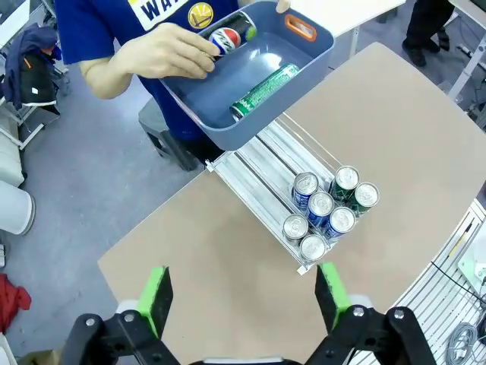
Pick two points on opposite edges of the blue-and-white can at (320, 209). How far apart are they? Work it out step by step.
Actual size ≈ 4.7 cm
Edge pixels: (308, 204), (330, 214)
Size in the image = √((330 − 308)² + (214 − 204)²) = 24 px
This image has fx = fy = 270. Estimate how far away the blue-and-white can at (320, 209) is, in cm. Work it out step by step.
Distance = focal length × actual size ÷ size in the image = 270 × 4.7 ÷ 24 = 52.9 cm
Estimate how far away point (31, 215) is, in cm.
178.8
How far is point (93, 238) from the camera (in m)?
1.703
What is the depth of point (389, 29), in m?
1.991
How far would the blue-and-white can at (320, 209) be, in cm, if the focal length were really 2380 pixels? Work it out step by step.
Distance = focal length × actual size ÷ size in the image = 2380 × 4.7 ÷ 24 = 466.1 cm
